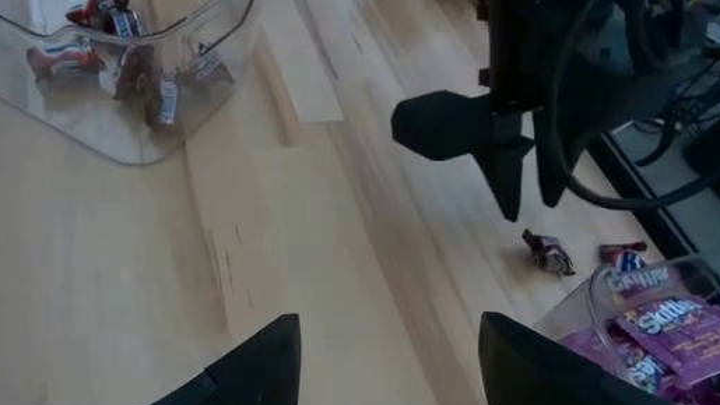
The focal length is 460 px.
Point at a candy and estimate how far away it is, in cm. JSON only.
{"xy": [67, 63], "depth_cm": 31.3}
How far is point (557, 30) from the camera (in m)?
0.245
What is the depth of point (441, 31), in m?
0.502
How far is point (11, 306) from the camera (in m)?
0.240
